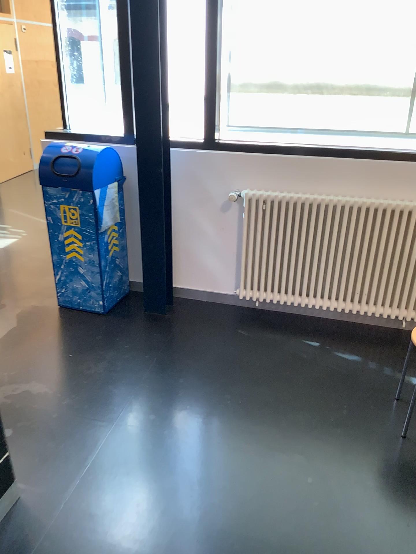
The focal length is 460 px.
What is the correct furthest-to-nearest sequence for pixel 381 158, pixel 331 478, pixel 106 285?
pixel 106 285
pixel 381 158
pixel 331 478

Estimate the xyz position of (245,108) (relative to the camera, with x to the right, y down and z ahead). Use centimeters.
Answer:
(24, -103, 292)

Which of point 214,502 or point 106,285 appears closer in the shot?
point 214,502

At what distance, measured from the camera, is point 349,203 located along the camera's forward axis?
9.01 ft

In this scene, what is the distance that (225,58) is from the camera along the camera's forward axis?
2801mm

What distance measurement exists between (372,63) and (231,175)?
1.01 m

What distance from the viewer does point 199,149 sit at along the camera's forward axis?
2904 millimetres

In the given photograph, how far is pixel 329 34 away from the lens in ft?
8.59

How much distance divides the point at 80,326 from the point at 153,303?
0.49 m

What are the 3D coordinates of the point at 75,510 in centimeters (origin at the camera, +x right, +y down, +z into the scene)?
(-50, 91, 174)

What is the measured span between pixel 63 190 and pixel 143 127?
630mm

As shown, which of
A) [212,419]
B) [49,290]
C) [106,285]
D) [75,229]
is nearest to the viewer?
[212,419]

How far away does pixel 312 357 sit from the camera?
269 centimetres

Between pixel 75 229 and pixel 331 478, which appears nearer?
pixel 331 478

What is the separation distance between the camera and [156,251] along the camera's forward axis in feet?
9.63

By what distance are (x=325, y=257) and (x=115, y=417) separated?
158cm

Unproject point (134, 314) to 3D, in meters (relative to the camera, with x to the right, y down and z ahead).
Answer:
(-0.49, 0.29, 3.11)

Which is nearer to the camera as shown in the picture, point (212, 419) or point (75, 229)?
point (212, 419)

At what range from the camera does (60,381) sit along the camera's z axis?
2.44m

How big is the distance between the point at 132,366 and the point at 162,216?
0.92 m

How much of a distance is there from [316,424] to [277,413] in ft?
0.62

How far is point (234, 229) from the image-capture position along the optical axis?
303 cm

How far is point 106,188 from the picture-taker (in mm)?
2939
